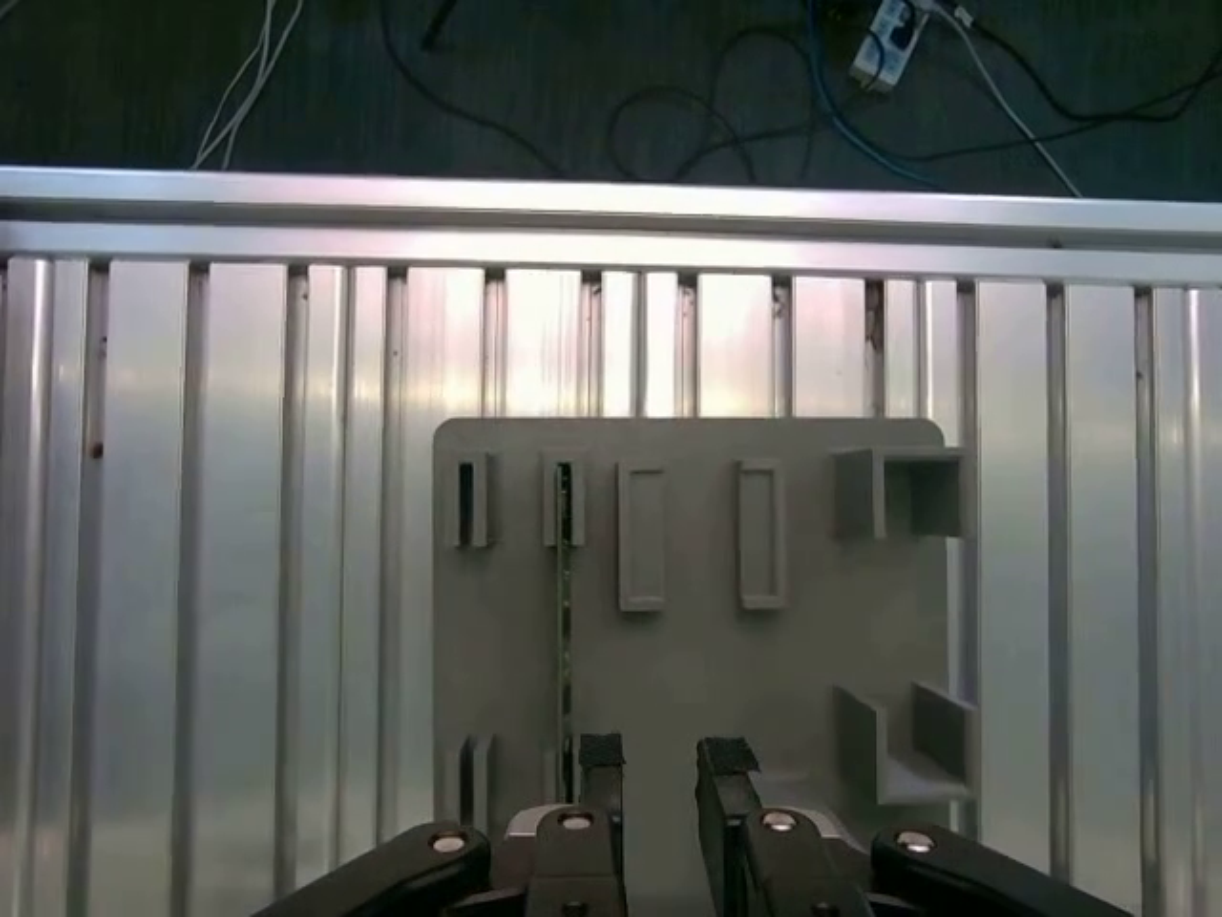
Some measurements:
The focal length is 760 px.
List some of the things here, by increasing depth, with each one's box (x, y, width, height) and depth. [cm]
1. gray plastic fixture board: [433, 418, 543, 495]; 29.8 cm
2. white cable: [193, 0, 111, 168]; 113.9 cm
3. white power strip: [850, 0, 78, 92]; 116.4 cm

